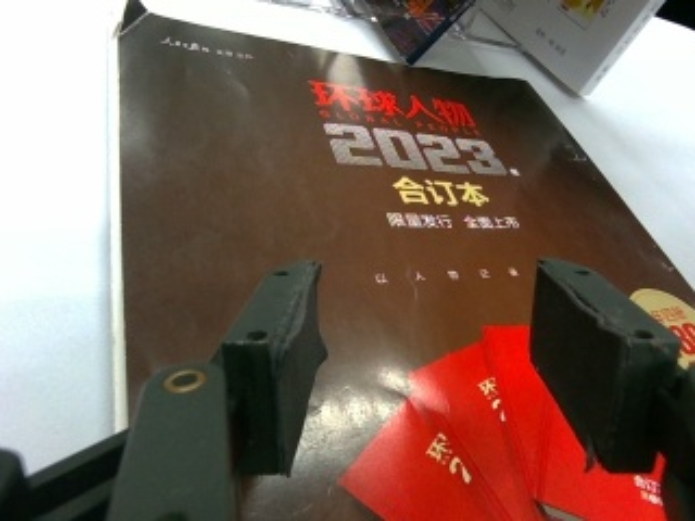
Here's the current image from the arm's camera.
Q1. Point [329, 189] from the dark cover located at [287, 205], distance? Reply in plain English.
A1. Just about 1.7 centimeters.

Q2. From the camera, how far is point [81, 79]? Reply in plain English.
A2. Point [81, 79] sits about 16.2 centimeters away.

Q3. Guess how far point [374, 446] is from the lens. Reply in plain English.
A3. Somewhere near 10.5 centimeters.

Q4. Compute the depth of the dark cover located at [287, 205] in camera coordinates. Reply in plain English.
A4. I'd estimate 14.4 centimeters.

